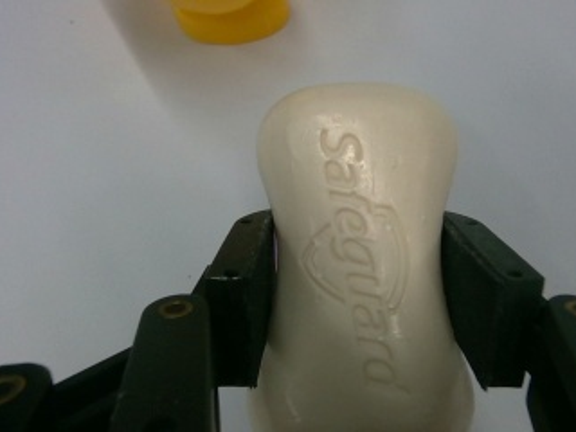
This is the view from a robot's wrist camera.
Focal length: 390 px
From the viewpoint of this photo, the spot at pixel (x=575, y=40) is 16.0 cm away.
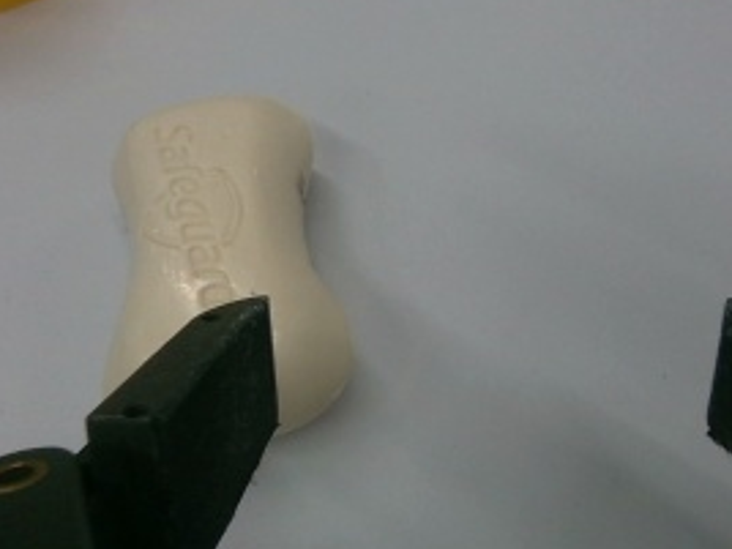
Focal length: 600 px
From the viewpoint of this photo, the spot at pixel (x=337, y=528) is 12.5 cm away.
